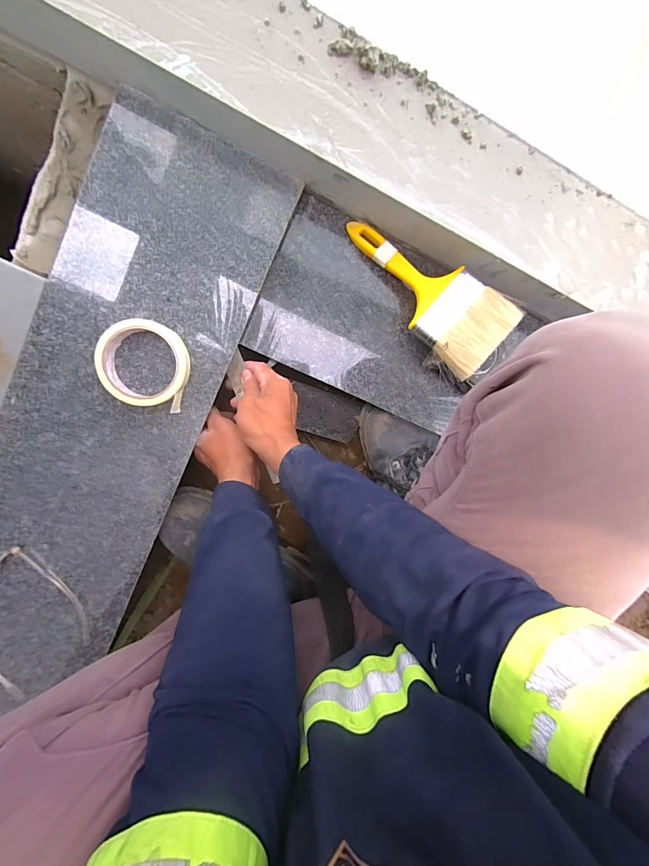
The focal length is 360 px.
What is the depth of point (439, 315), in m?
0.43
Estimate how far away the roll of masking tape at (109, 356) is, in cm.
41.6
